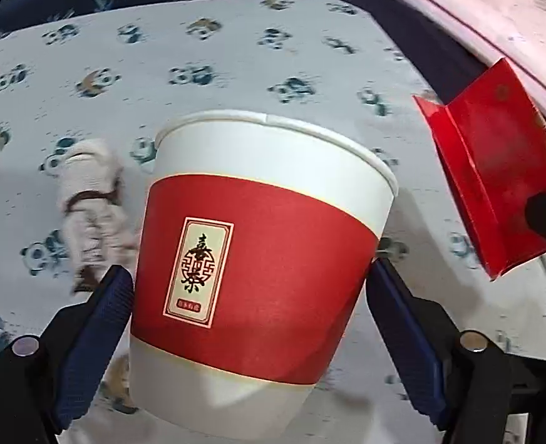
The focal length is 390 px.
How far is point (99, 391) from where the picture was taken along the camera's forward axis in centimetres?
17.7

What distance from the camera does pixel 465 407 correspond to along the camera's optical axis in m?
0.061

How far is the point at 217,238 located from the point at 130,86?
0.234 meters

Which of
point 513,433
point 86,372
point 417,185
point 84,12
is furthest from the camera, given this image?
point 84,12

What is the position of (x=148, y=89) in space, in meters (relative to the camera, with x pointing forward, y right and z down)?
(0.278, -0.097, -0.102)

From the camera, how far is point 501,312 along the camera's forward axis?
0.234 meters

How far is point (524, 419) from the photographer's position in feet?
0.652

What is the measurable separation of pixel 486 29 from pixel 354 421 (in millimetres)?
429

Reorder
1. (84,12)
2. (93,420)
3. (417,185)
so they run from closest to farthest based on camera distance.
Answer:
(93,420) → (417,185) → (84,12)

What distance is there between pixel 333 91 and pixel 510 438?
304 millimetres

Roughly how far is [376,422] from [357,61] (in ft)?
0.997

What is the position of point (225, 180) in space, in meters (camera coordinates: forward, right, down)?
(0.099, -0.012, -0.011)

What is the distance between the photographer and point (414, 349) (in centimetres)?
8.4

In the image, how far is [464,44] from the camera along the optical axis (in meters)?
0.389

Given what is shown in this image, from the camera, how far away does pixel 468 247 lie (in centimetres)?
25.4

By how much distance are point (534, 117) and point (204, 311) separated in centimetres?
15.6

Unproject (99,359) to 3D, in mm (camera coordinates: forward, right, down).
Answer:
(88, -43, 37)

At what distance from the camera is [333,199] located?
103 millimetres

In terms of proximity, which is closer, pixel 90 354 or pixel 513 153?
pixel 90 354

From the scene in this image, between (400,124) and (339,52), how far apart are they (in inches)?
3.84

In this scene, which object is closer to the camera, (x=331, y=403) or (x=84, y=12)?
(x=331, y=403)

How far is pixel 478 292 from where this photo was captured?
0.238 m

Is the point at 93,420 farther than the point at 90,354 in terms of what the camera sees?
Yes
